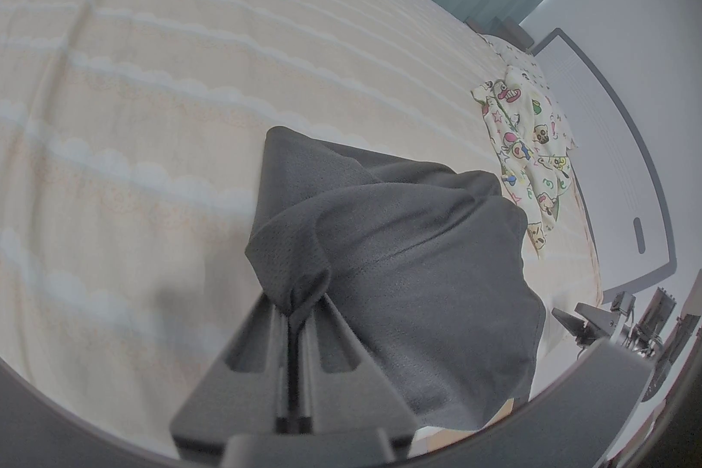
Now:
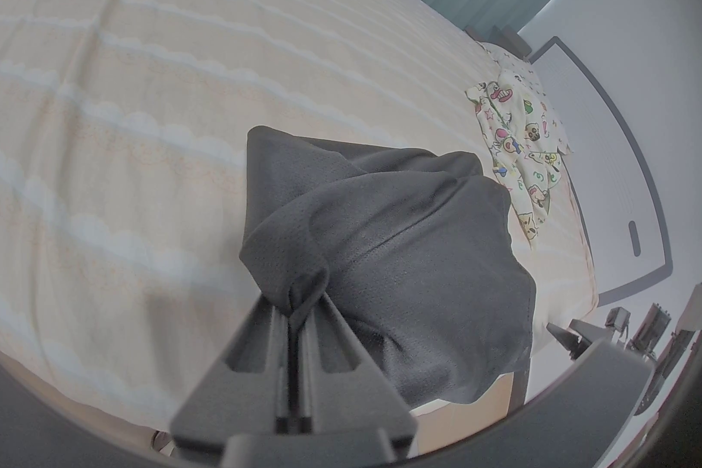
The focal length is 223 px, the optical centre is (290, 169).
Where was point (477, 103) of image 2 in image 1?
[484, 104]
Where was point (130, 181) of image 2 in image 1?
[102, 234]
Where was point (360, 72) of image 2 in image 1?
[360, 79]
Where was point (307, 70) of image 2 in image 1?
[300, 83]
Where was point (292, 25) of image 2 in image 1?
[283, 28]
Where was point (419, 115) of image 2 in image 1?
[425, 125]
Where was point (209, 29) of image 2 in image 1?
[188, 39]
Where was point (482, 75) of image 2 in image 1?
[487, 72]
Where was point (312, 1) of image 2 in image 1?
[306, 0]
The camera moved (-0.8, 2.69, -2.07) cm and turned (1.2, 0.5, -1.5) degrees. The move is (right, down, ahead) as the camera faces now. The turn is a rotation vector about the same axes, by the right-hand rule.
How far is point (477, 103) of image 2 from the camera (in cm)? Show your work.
In image 1: (484, 104)
Lens distortion: too large to triangulate
Estimated depth ≈ 37.4 cm
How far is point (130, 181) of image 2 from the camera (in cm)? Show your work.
In image 1: (102, 234)
Lens distortion: too large to triangulate
Estimated depth ≈ 11.5 cm
